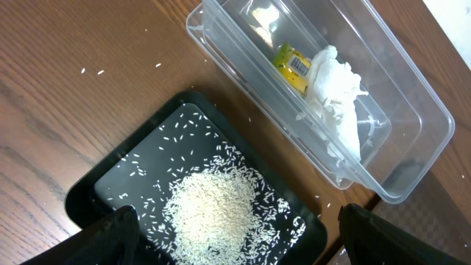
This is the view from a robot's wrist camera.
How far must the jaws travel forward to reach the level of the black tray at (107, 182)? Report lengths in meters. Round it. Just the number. 0.16
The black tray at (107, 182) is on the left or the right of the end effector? left
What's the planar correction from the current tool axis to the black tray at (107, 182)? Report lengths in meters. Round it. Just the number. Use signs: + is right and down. -0.15, 0.10
